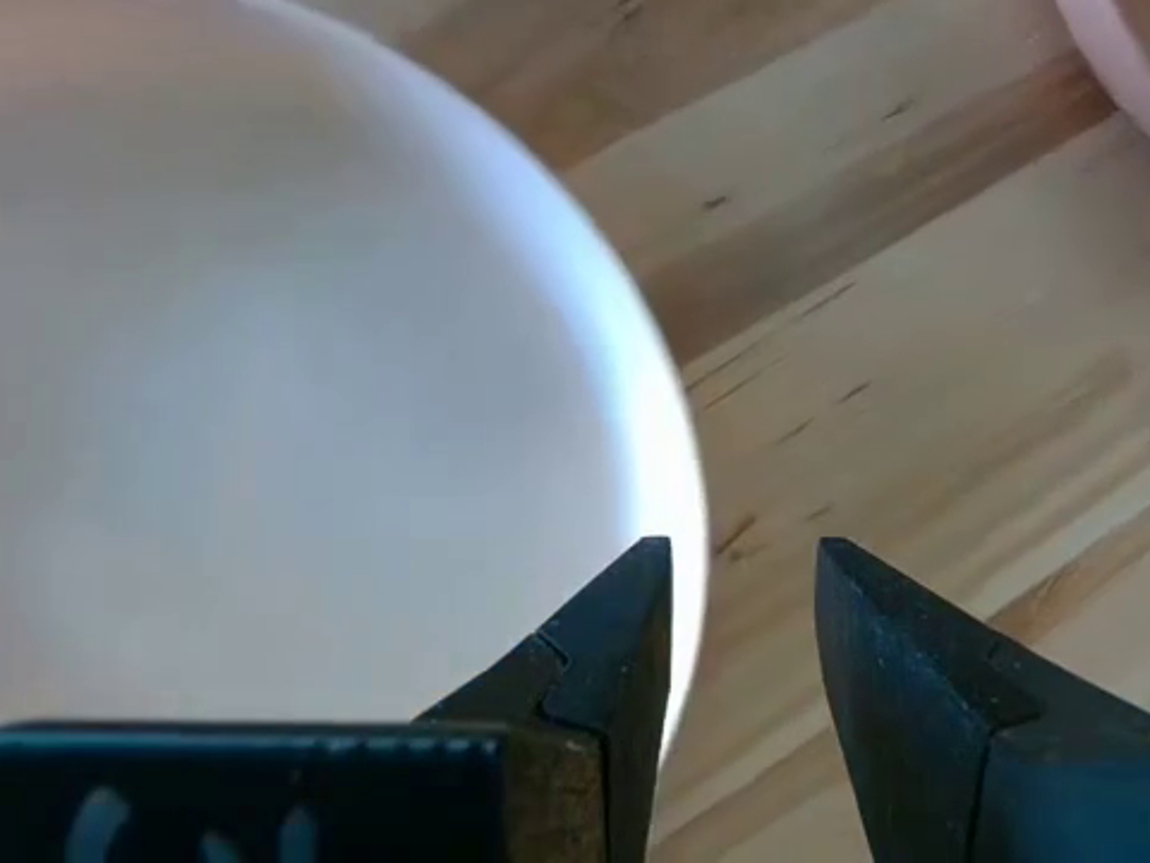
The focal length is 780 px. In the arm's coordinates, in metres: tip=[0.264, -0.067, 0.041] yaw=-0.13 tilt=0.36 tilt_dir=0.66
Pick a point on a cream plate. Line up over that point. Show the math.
Cream plate: pixel (226, 411)
Going straight down, the gripper lands at: (694, 526)
Error right in the image ≈ -0.081 m
Error up in the image ≈ 0.022 m
Image right, in the arm's axes = (cos(yaw), sin(yaw)) = (cos(-0.13), sin(-0.13)) = (0.992, -0.130)
Image up, in the arm's axes = (-sin(yaw), cos(yaw)) = (0.130, 0.992)
Move = error right · image right + error up · image up = -0.081 · (0.992, -0.130) + 0.022 · (0.130, 0.992) = (-0.077, 0.032) m
New position = tip + move = (0.264, -0.067) + (-0.077, 0.032) = (0.187, -0.035) m
Distance to move = √((-0.077)² + 0.032²) = 0.083 m
Lined up to begin with (within 0.02 m)? 0.083 ≥ 0.02, so no
